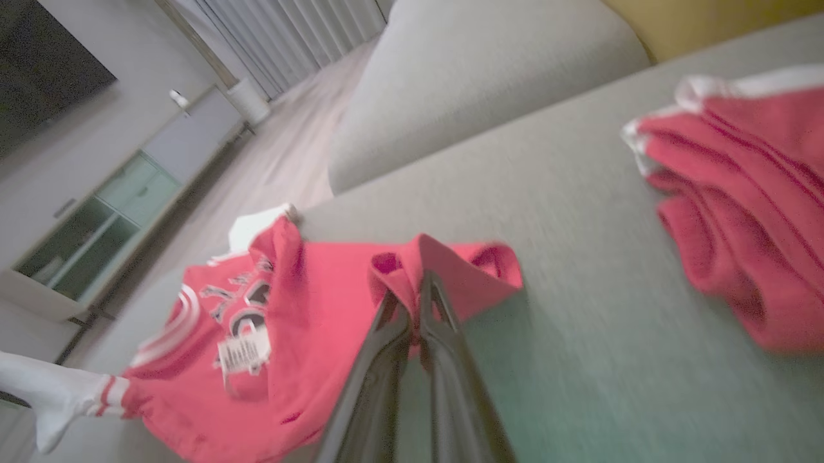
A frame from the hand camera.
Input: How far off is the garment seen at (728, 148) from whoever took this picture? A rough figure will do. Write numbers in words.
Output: five inches
